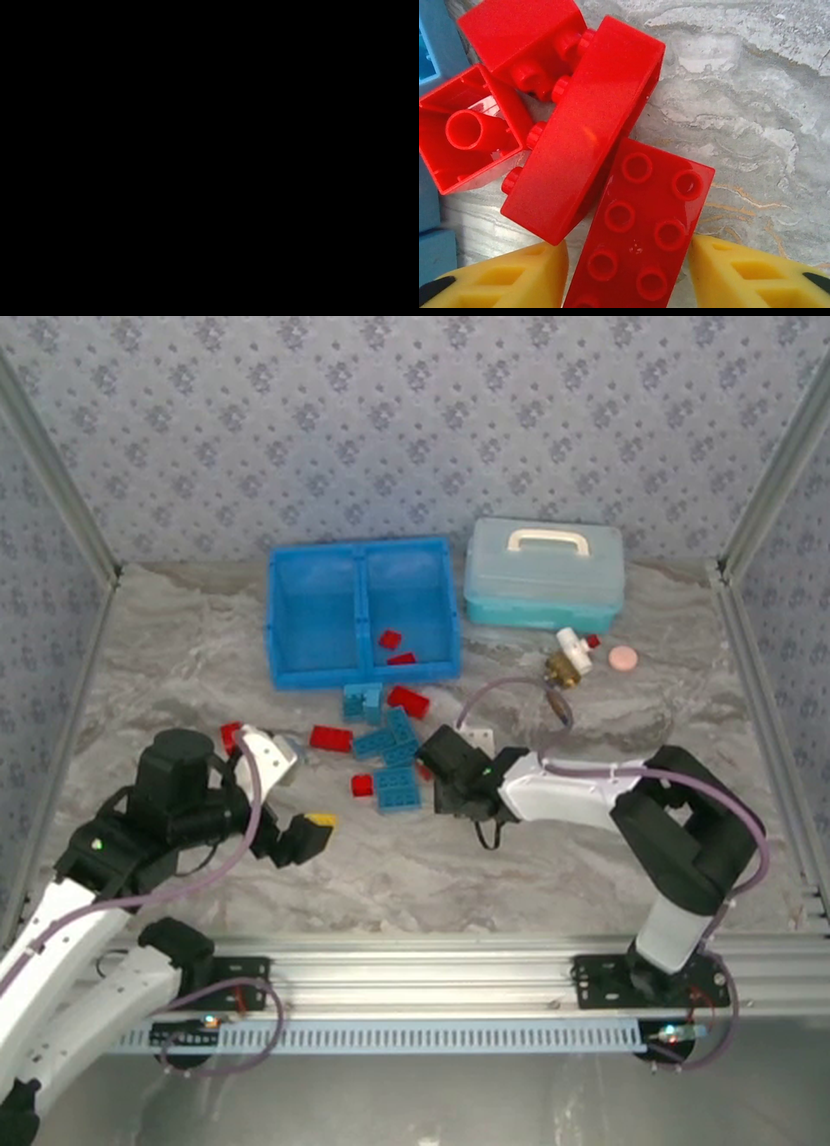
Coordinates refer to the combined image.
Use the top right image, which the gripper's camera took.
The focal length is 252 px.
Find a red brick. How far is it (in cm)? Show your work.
Pixel: (643, 224)
Endpoints: (593, 222), (685, 254)
Size in the image = √((685 − 593)² + (254 − 222)²) = 97 px
True size ≈ 3.0 cm
Distance from the camera = focal length × true size / size in the image = 252 × 3.0 / 97 = 7.8 cm
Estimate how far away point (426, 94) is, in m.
0.08
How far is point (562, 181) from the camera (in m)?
0.07
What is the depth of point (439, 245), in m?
0.09
